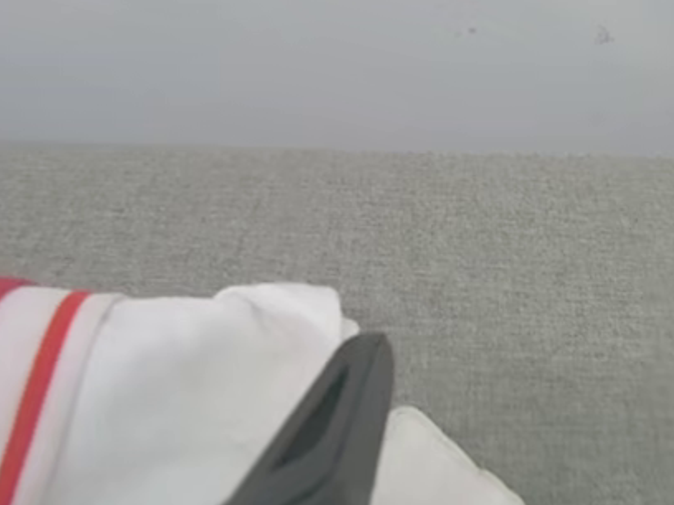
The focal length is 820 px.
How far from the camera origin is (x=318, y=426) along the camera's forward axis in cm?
9.1

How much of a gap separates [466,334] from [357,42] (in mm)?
219

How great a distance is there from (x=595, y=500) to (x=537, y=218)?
9.5 centimetres

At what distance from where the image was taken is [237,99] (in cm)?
44.0

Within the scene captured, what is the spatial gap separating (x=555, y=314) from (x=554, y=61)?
212 mm

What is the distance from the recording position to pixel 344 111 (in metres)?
0.438

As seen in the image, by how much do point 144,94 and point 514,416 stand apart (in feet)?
0.986

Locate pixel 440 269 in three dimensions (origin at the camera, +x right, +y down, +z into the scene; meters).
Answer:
(0.030, 0.005, 0.242)

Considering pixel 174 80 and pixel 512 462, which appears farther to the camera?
pixel 174 80

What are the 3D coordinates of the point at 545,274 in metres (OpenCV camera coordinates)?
(0.062, 0.007, 0.238)

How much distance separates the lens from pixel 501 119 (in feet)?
1.419

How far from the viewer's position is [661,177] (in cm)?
26.3

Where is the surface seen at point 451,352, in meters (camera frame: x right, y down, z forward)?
(0.031, 0.027, 0.222)

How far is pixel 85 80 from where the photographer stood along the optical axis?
440 millimetres

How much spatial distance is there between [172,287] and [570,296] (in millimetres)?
113

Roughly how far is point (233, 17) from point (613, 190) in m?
0.218

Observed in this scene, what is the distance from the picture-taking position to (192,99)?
44.3 centimetres

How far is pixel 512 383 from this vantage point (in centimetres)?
21.4

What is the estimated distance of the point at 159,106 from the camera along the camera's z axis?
1.475 feet
